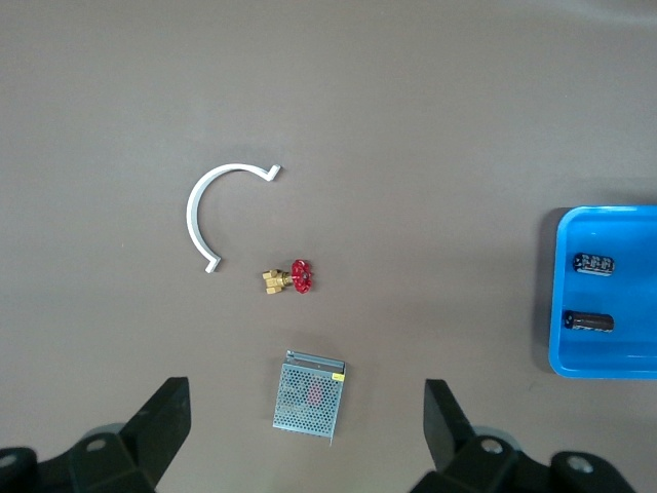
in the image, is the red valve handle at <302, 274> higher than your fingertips yes
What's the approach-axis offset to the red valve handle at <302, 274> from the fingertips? 43.7 centimeters
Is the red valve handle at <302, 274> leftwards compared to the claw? yes
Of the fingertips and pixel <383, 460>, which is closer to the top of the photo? the fingertips
